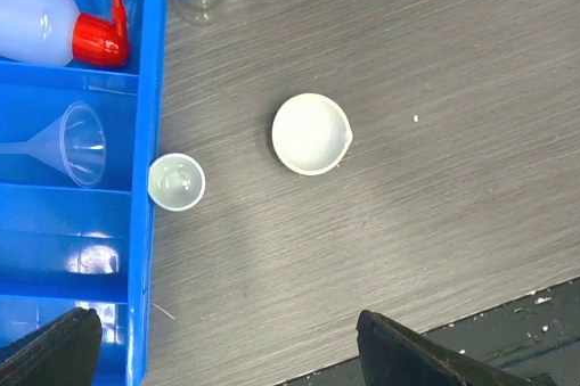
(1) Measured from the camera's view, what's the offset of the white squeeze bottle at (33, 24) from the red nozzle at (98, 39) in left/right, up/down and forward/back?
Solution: Left 4.2 centimeters, then up 0.5 centimeters, then back 1.2 centimeters.
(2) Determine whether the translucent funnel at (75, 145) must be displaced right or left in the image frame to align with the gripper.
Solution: Right.
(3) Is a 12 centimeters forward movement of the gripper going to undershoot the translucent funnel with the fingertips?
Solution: Yes.
